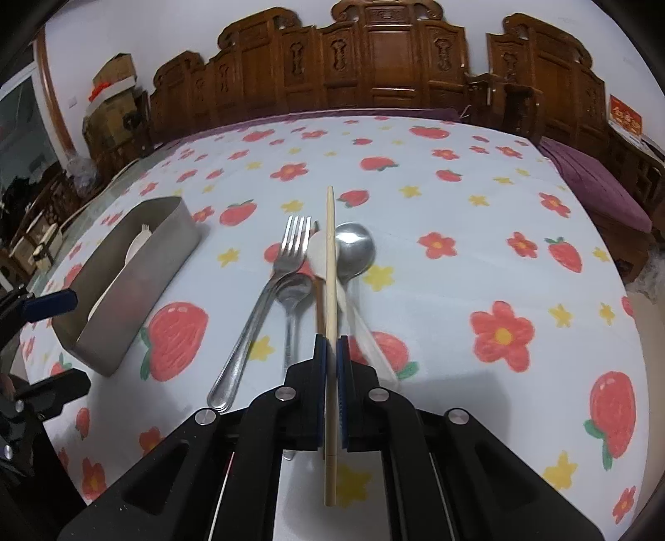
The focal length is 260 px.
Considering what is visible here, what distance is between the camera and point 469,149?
34.7cm

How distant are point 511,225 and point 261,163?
0.377 metres

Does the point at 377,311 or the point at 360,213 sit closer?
the point at 377,311

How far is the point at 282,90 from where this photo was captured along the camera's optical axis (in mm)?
1037

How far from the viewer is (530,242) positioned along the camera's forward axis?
7.87 inches

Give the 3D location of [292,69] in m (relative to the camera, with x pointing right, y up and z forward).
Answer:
(-0.191, 1.064, 0.955)

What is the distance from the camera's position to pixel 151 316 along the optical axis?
8.12 inches

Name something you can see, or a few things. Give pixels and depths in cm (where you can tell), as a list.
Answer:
- small steel spoon (293, 291): 19.5 cm
- steel fork (266, 300): 19.8 cm
- white spoon (320, 258)
- pale wooden chopstick (329, 291)
- large steel spoon (355, 250): 20.0 cm

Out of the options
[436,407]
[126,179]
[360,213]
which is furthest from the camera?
[126,179]

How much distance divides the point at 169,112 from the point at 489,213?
80.09 inches

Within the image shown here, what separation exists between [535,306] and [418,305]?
0.340 ft

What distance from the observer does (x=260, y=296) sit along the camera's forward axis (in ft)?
0.664

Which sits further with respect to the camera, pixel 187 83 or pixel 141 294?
pixel 187 83

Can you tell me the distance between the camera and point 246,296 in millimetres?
206

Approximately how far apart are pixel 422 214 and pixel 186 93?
182.1cm

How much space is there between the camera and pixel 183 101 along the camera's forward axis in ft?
3.924

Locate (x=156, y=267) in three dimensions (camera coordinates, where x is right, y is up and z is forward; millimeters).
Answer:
(-173, 13, 211)

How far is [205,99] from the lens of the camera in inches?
45.75
